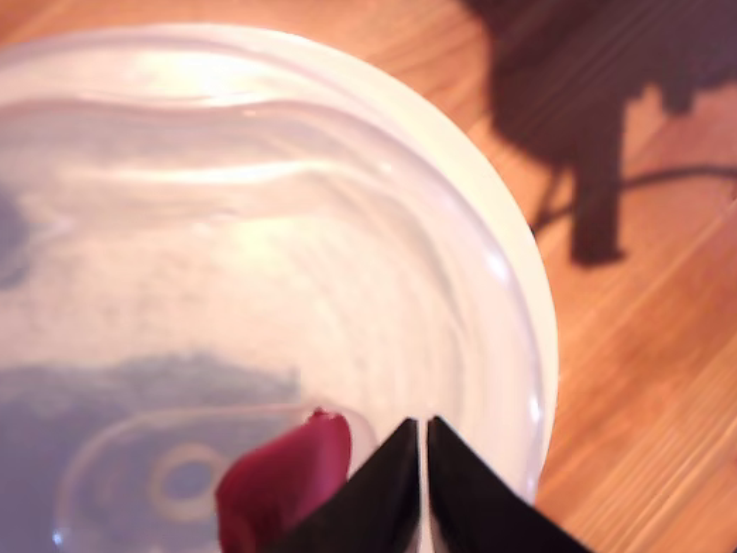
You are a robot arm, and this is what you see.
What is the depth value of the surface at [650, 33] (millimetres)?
225 mm from the camera.
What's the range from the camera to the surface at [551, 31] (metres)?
Somewhere near 0.211 m.
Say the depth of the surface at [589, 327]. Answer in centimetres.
Around 23.4 cm.
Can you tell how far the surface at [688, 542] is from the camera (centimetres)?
The depth is 26.7 cm.
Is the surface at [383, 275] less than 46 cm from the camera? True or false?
true
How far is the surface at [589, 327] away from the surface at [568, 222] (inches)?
Around 1.6 in.
